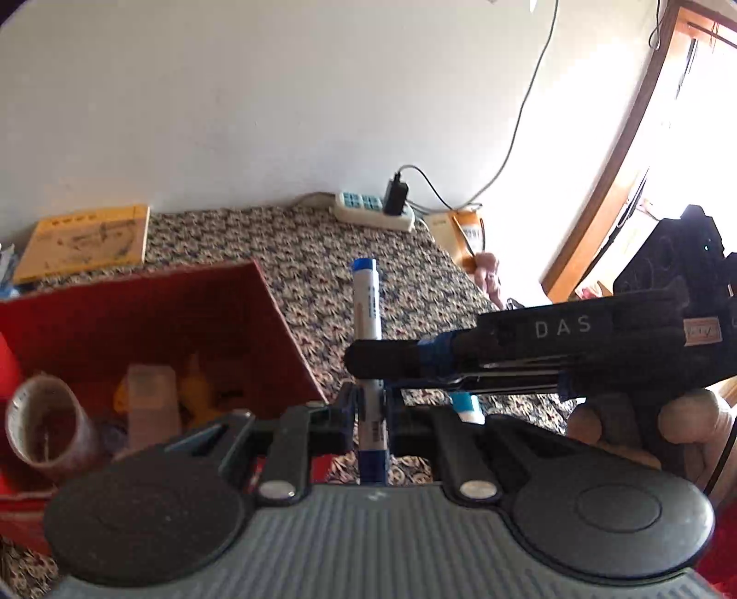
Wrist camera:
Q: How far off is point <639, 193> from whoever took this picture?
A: 127.3 cm
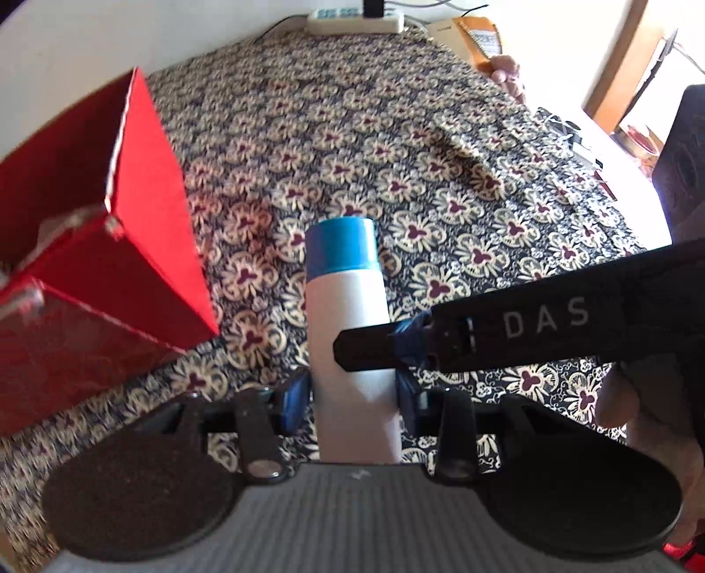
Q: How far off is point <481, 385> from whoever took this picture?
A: 19.7 cm
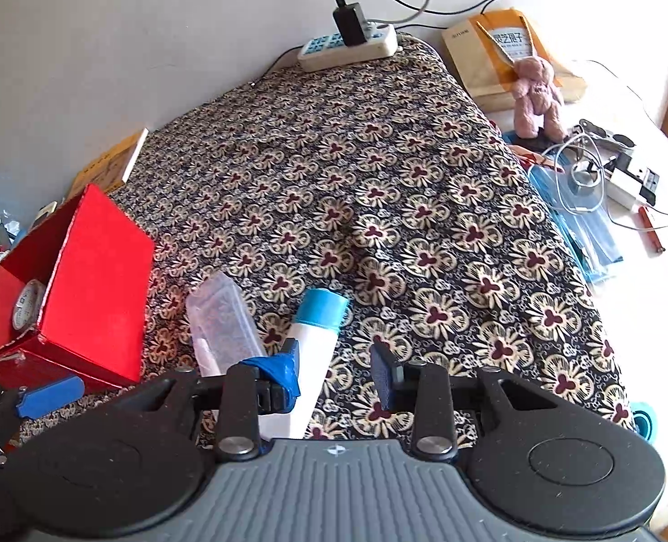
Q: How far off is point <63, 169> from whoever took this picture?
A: 63.0 cm
